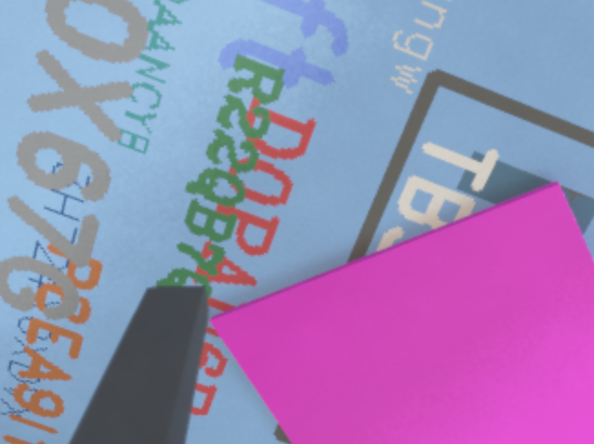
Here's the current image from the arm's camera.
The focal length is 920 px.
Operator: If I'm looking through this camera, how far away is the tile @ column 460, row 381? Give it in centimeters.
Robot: I'd estimate 22.3 cm.
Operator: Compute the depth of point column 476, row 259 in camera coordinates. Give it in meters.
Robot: 0.207 m or so.
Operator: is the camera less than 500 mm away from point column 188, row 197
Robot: yes
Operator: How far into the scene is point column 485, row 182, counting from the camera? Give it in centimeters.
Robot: About 20.0 cm.
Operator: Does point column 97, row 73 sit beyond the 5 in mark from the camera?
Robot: yes
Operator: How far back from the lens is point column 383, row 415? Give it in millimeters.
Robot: Close to 232 mm.
